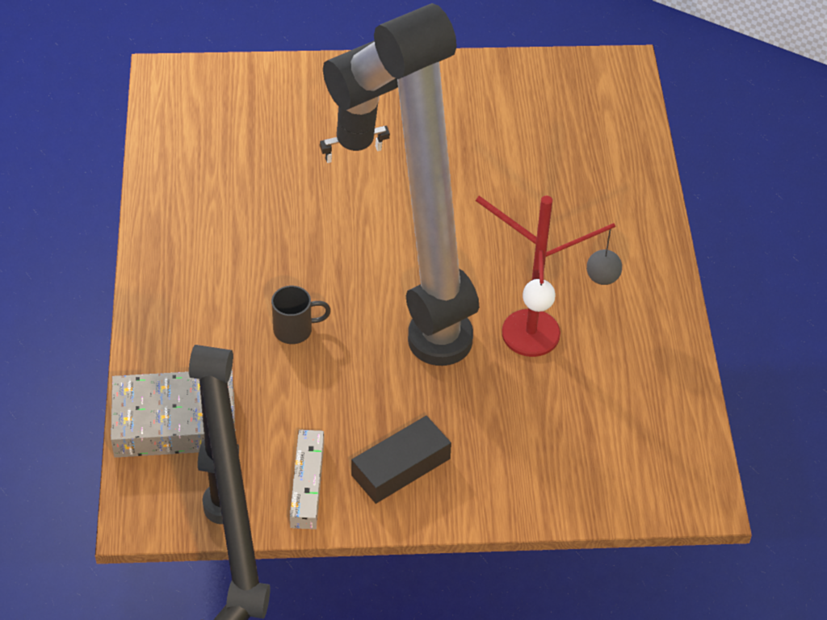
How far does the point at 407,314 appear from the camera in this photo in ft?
11.11

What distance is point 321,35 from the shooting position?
5.01 m

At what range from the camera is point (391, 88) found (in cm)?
310.1

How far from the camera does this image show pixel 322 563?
391.5 cm

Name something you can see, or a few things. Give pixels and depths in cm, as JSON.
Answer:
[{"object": "box", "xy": [307, 479], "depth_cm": 309.6}]

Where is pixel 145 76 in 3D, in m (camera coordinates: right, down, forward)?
(-0.572, -0.500, 3.787)

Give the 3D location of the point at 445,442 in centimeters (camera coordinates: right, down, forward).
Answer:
(5.6, 23.5, 313.5)

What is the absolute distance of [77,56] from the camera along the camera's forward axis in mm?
4932

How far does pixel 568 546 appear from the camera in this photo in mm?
3090

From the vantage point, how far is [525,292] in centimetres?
309.5

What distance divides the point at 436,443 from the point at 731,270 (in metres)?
1.59

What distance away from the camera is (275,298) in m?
3.31

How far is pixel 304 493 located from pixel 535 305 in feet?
1.70

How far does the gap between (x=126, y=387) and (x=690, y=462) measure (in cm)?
102.4

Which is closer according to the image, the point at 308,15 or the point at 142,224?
the point at 142,224

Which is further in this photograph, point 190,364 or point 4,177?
point 4,177

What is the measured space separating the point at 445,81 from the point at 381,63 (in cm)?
86.6

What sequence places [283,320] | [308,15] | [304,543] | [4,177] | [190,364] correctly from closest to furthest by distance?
[190,364], [304,543], [283,320], [4,177], [308,15]
